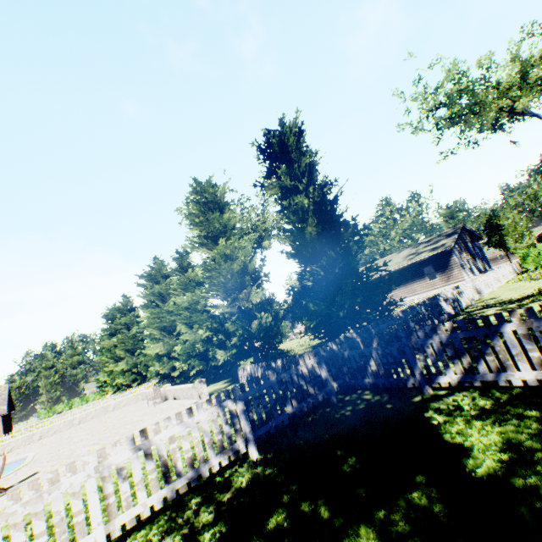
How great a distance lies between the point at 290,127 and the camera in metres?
13.0

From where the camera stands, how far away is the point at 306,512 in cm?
343

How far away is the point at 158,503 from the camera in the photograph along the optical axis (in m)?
4.41

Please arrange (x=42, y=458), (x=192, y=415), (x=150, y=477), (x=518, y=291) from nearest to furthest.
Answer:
(x=150, y=477), (x=192, y=415), (x=42, y=458), (x=518, y=291)

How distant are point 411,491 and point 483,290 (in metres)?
18.7

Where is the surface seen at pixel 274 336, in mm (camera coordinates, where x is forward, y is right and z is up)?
(16078, 226, -3894)

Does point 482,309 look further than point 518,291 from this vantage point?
No

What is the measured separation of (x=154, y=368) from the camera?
2442cm

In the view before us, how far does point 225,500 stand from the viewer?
4.38 m

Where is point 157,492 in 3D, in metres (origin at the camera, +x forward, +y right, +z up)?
(4.44, -1.87, -3.63)

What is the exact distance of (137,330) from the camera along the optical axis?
3178 cm

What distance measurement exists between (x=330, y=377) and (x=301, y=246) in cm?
631

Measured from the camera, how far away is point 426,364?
229 inches

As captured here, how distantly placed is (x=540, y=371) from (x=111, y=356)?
147 feet

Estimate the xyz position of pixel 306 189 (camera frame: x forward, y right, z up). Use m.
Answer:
(12.12, 1.61, 3.65)

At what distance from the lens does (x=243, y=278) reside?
1633 cm

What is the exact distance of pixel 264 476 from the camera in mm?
4656

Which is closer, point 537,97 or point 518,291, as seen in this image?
point 518,291

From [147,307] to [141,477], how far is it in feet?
86.3

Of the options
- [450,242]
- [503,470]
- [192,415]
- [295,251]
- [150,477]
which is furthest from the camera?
[450,242]

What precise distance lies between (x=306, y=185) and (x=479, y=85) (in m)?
18.7

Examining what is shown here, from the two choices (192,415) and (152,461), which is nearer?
(152,461)

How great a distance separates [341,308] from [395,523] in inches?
326
